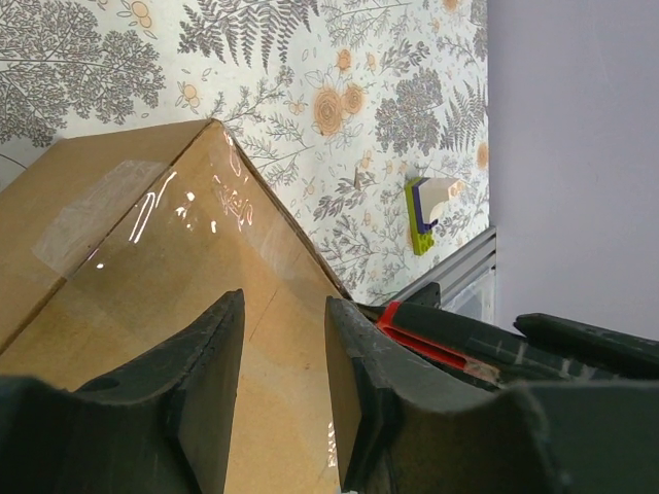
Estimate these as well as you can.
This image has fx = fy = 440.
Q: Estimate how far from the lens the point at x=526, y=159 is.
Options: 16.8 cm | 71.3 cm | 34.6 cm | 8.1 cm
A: 71.3 cm
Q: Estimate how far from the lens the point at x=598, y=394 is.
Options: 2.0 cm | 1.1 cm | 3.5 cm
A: 3.5 cm
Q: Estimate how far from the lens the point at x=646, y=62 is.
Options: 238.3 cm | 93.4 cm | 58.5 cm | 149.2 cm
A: 58.5 cm
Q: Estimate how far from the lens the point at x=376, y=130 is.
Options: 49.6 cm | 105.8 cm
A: 49.6 cm
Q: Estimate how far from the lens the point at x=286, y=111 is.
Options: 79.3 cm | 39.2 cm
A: 39.2 cm
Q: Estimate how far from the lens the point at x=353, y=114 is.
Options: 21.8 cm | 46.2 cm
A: 46.2 cm
